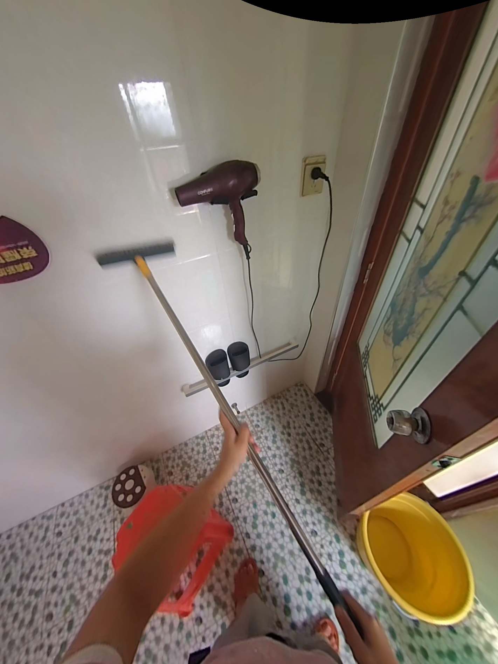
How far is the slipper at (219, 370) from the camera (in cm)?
112.0
